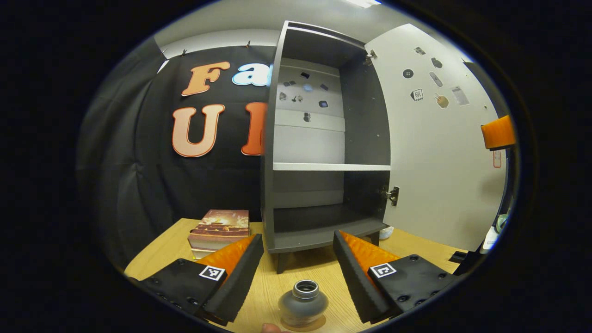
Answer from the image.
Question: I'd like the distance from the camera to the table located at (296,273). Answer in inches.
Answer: 12.8 in

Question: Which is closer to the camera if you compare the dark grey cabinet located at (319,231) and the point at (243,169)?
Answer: the dark grey cabinet located at (319,231)

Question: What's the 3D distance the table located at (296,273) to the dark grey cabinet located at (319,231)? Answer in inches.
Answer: 6.5 in

